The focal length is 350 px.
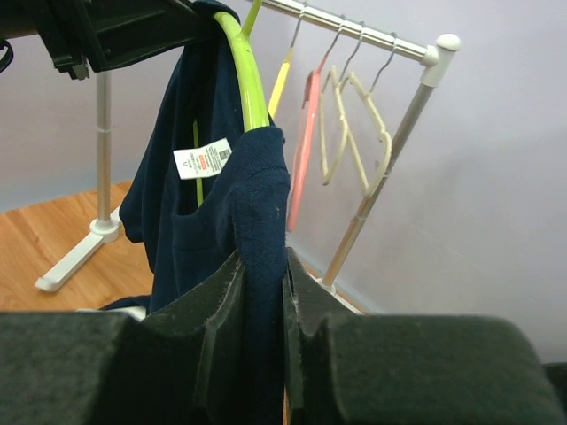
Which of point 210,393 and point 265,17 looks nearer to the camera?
point 210,393

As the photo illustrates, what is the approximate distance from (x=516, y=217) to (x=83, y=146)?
94.6 cm

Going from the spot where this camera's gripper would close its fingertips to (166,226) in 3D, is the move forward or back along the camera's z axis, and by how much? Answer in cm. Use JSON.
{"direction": "forward", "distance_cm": 7.7}

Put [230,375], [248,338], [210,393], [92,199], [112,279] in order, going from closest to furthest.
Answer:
1. [210,393]
2. [230,375]
3. [248,338]
4. [112,279]
5. [92,199]

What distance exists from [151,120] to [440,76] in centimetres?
76.4

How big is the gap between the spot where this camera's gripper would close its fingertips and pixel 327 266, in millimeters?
755

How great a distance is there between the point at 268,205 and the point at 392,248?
2.271 ft

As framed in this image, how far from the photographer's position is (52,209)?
0.771 m

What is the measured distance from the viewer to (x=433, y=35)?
0.596 metres

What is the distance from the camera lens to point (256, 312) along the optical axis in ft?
0.358

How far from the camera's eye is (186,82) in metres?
0.242

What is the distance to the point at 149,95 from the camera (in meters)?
0.904

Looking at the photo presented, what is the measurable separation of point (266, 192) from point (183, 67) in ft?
0.541

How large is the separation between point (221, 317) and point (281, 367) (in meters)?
0.045

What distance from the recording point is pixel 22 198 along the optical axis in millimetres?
789

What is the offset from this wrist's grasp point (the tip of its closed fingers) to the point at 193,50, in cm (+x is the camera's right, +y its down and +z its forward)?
(-5.6, -13.4, 9.6)

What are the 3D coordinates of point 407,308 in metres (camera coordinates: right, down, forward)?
(0.286, 0.223, 0.779)

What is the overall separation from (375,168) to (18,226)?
759 mm

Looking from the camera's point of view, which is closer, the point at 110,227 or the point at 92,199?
the point at 110,227

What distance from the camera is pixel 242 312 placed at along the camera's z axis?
10.7 cm

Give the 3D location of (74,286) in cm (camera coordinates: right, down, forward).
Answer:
(-38.3, 14.1, 63.5)

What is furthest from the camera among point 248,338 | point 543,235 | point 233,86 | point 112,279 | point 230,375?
point 112,279

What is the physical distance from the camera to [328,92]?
0.736 m

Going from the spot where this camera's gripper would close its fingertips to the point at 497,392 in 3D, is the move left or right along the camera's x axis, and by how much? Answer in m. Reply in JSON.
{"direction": "right", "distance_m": 0.025}

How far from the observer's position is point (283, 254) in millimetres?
117

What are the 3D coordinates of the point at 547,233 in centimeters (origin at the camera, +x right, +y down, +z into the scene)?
(45.1, 3.9, 57.5)

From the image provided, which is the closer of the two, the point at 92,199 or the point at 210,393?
the point at 210,393
